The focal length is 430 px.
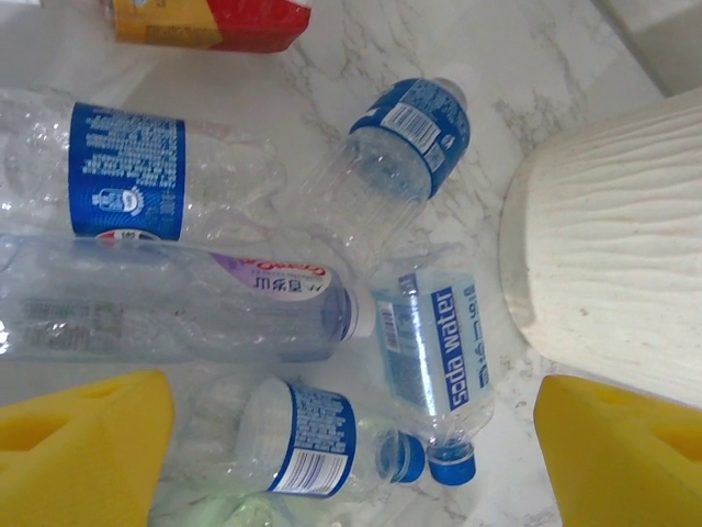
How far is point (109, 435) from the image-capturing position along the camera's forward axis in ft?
0.236

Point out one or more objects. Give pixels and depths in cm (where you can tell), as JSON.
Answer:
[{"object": "bin wall", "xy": [614, 264], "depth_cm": 27.2}, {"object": "soda-water bottle", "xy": [433, 362]}, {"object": "blue-capped bottle", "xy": [307, 439], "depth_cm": 21.0}]

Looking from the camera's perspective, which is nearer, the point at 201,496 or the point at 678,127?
the point at 201,496

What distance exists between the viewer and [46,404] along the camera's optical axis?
75 millimetres

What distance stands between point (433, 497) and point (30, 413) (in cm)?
32.4

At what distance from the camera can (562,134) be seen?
0.371 metres

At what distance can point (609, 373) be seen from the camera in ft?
1.078

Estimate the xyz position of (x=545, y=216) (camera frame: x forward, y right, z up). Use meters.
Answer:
(0.320, 0.147, 0.034)

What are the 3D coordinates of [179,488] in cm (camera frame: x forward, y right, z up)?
(23.3, -9.3, -12.4)

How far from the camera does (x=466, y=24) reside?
33.5 cm

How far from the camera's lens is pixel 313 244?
0.240m

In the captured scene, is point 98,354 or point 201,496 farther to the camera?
point 201,496

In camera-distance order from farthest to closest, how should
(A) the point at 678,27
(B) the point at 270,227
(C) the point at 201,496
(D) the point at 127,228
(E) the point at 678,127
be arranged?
(A) the point at 678,27 → (E) the point at 678,127 → (C) the point at 201,496 → (B) the point at 270,227 → (D) the point at 127,228

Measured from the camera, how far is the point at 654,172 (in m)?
0.258

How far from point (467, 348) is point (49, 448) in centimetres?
23.5

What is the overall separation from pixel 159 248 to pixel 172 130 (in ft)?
0.169

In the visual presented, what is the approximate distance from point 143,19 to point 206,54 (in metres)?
0.055

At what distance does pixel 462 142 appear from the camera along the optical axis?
9.97 inches
